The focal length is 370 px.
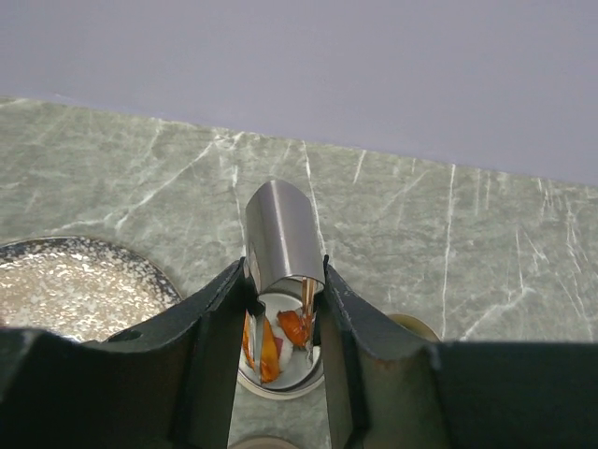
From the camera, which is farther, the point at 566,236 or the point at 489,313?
the point at 566,236

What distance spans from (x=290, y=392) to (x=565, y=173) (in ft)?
1.882

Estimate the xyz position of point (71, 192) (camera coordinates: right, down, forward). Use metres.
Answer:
(-0.254, -0.039, 0.408)

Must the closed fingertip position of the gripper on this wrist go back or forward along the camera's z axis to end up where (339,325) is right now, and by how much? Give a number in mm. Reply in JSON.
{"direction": "back", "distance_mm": 64}

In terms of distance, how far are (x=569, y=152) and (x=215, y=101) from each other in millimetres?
525

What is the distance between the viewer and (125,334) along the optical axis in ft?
0.250

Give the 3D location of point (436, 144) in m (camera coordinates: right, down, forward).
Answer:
(0.203, -0.120, 0.532)

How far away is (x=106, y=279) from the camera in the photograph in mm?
369

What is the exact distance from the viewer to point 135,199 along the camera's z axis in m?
0.422

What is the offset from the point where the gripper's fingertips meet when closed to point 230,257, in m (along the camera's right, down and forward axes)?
(-0.071, 0.018, 0.270)

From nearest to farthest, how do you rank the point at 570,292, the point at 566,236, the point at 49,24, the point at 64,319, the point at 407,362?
the point at 407,362 < the point at 64,319 < the point at 49,24 < the point at 570,292 < the point at 566,236

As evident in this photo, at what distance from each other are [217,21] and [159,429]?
1.296 ft

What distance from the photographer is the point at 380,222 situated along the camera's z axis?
19.26 inches

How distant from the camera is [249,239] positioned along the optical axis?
13.7 centimetres

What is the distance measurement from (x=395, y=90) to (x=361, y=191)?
135 mm

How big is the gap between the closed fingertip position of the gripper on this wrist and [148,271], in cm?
27.0

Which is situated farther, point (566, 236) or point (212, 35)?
point (566, 236)

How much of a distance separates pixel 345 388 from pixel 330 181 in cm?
44.0

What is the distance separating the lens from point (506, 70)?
0.418 meters

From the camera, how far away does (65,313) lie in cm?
34.8

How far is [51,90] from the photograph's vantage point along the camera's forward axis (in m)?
0.442

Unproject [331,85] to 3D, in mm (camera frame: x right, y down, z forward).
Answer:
(40, -170, 440)

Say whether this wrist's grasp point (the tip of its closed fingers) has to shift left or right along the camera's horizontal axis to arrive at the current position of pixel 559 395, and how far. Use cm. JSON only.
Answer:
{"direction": "right", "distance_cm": 2.8}

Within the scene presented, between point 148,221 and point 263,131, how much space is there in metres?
0.196

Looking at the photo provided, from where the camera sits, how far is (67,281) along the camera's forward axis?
36.0 centimetres

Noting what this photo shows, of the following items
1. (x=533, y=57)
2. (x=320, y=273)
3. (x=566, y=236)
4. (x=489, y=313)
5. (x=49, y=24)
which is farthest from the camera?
(x=566, y=236)

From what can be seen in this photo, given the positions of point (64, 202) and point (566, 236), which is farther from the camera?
point (566, 236)
